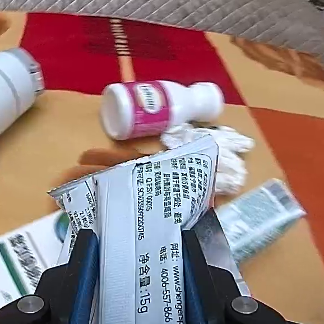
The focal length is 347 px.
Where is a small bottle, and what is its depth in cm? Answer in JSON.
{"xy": [158, 109], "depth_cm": 28.7}
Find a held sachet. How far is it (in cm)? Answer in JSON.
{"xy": [147, 269], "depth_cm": 10.3}
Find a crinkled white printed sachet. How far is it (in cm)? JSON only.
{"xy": [141, 241], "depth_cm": 11.0}
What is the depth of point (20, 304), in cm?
7.7
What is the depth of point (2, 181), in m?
0.259
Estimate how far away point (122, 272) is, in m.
0.104
